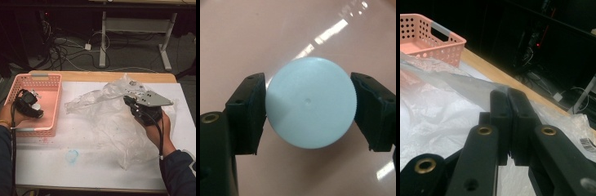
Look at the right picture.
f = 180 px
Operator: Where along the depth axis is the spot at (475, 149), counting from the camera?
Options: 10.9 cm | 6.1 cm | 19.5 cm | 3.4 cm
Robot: 6.1 cm
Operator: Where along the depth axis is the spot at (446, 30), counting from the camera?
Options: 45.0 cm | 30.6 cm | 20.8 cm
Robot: 45.0 cm
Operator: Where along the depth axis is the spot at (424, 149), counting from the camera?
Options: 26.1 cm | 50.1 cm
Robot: 26.1 cm
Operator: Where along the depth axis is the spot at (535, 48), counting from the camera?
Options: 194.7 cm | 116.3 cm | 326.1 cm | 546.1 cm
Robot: 194.7 cm
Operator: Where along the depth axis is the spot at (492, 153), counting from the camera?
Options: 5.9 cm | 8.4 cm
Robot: 5.9 cm
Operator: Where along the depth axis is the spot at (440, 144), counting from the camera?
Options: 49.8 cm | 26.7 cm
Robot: 26.7 cm
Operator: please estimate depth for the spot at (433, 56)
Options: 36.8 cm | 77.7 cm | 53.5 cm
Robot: 36.8 cm
